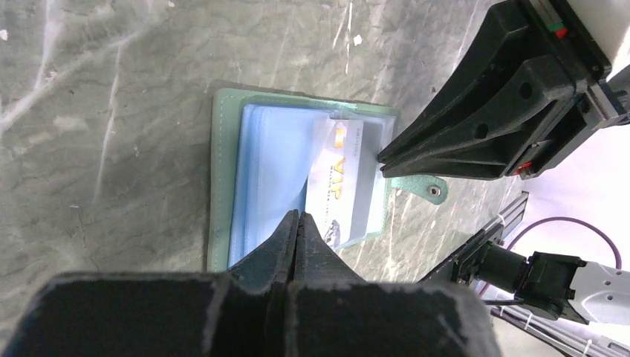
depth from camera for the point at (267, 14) 15.1 cm
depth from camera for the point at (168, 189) 14.0 cm
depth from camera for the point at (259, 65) 15.6 cm
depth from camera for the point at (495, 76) 17.3 cm
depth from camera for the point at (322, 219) 20.7 cm
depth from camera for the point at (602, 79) 13.9 cm
